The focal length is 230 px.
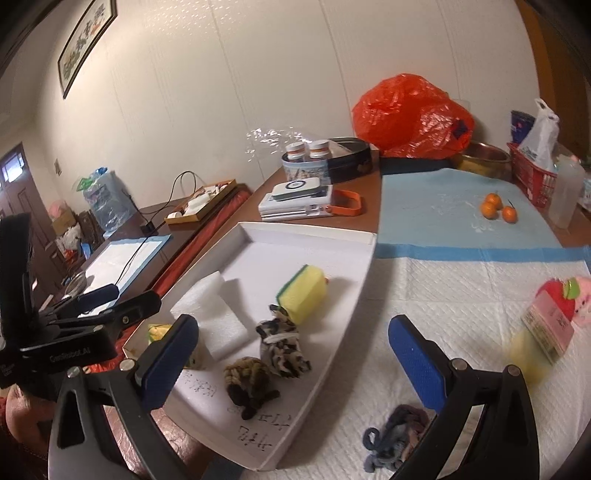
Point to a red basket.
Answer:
(532, 181)

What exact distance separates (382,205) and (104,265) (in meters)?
1.03

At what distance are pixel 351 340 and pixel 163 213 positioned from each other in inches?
41.60

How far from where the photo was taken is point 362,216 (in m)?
0.40

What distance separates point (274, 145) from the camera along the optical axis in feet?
2.31

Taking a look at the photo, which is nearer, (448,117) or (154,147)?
(448,117)

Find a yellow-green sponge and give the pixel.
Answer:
(303, 292)

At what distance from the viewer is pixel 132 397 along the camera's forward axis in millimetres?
47

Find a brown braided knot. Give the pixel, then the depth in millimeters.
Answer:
(248, 379), 195 millimeters

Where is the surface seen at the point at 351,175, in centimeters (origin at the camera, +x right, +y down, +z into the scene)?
(14.4, -18.1, 53.2)

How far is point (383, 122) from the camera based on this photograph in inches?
16.88

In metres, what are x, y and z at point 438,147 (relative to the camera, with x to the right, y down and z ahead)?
(0.319, -0.223, 0.391)

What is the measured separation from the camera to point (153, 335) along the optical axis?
23.5 centimetres

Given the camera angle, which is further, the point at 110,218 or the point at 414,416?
the point at 110,218

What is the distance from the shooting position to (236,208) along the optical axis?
0.85 m

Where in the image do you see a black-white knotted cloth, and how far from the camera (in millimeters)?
(283, 342), 207 millimeters

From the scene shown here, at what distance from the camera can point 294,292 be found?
0.799 ft

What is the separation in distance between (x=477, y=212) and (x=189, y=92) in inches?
41.79

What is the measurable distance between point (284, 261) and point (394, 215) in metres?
0.21

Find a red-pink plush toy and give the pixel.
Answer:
(567, 305)

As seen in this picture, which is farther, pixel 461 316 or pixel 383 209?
pixel 383 209

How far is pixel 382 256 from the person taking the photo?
0.31 m

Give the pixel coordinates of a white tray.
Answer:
(355,295)
